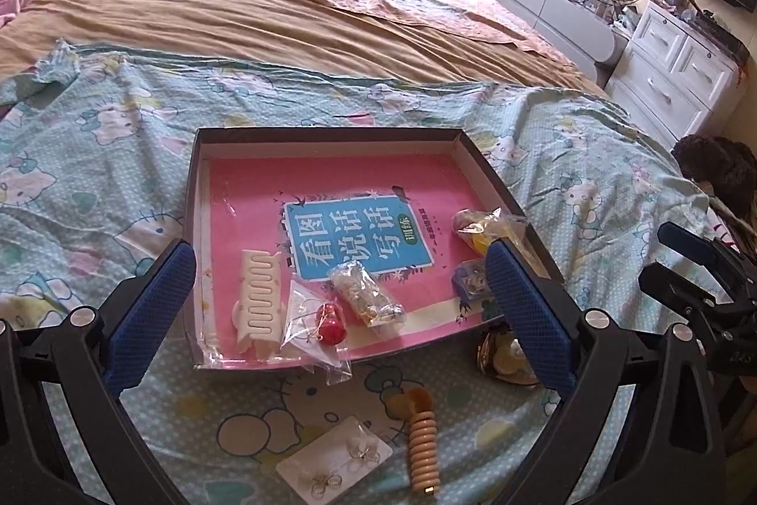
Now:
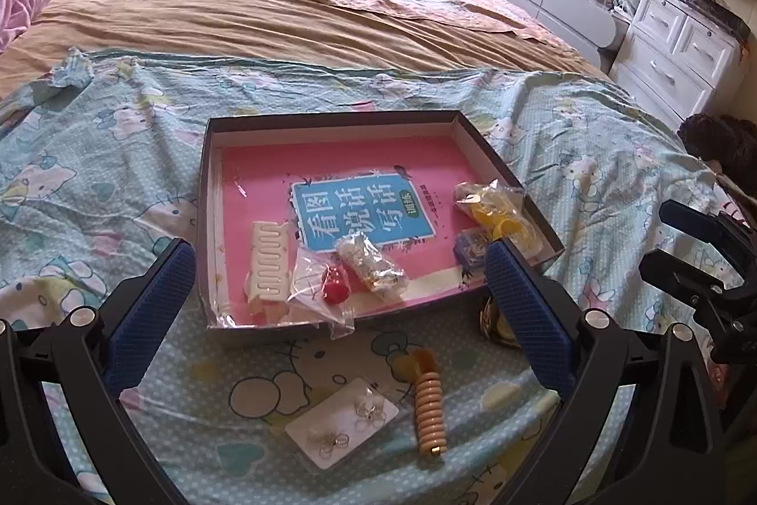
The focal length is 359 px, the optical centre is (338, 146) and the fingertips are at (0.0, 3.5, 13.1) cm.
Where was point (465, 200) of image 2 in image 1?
[466, 230]
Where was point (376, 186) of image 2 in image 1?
[373, 209]
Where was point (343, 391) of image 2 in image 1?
[335, 430]
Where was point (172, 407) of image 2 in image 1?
[157, 442]
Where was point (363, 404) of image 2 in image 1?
[356, 446]
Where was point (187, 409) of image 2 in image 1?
[173, 446]
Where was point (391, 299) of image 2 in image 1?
[387, 335]
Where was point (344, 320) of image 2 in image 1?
[340, 364]
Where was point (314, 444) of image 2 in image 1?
[306, 485]
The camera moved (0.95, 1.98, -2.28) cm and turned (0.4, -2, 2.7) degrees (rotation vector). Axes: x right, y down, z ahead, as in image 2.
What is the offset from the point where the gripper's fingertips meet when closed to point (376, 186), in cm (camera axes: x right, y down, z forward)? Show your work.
Same point in image 1: (373, 209)
Lens distortion: small
Without the rotation = (373, 209) rotated by (-0.4, 2, -2.7) degrees = (389, 210)
Disparity in y = 210 - 186 = 24 px
Pixels from centre = 210 - 146 = 64 px
Depth = (focal length * move down - pixels from centre * move ahead) / disparity = (359 * 1.98 - 64 * (-2.28)) / 24 = (710.82 - (-145.92)) / 24 = 856.74 / 24 = 35.7 cm
Right of the camera = (x - centre x) * depth / focal length = (376 - 338) * 35.7 / 359 = 3.8 cm
Down from the camera = (y - centre y) * depth / focal length = (186 - 146) * 35.7 / 359 = 4.0 cm
Offset = (right, down, depth) - fingertips = (3.8, 4.0, 35.7) - (0.0, 3.5, 13.1) = (3.8, 0.5, 22.6) cm
Between the fingers? no
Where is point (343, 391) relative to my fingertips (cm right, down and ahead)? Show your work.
Same point in image 1: (335, 430)
Lens distortion: too large to triangulate
Depth: about 19.7 cm
Right of the camera: about 0.3 cm
Down from the camera: about 16.2 cm
Offset = (right, down, depth) - fingertips = (0.3, 16.2, 19.7) - (0.0, 3.5, 13.1) = (0.3, 12.7, 6.6) cm
Between the fingers? no
